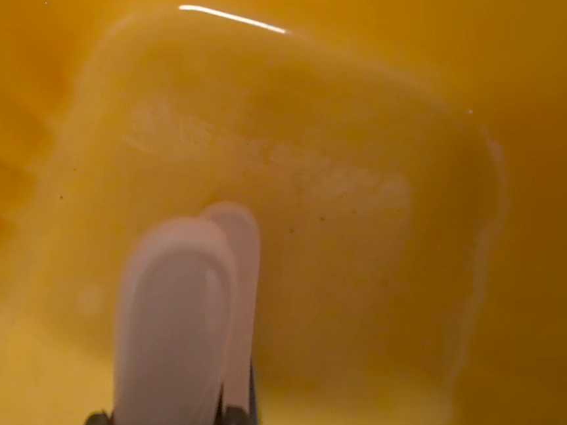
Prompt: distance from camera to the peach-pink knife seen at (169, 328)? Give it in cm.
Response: Somewhere near 8.6 cm.

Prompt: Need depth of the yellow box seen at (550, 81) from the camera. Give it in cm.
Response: The depth is 13.1 cm.

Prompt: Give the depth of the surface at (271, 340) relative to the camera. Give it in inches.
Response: Approximately 5.5 in.

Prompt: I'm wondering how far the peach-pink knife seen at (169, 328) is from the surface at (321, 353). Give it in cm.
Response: I'd say 6.8 cm.

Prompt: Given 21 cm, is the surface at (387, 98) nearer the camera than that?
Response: Yep.

